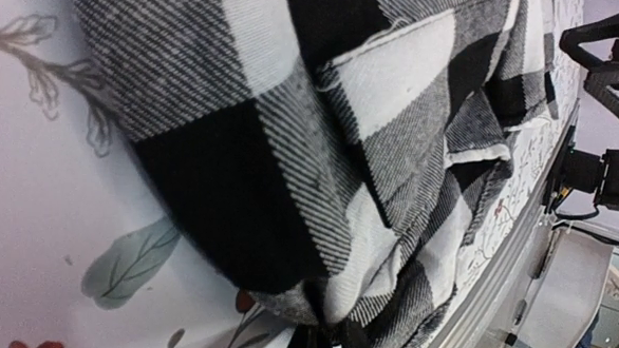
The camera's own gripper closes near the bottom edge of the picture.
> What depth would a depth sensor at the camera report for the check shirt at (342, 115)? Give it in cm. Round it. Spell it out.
Seven centimetres.
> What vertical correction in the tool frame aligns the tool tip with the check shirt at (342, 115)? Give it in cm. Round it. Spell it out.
Six centimetres up.
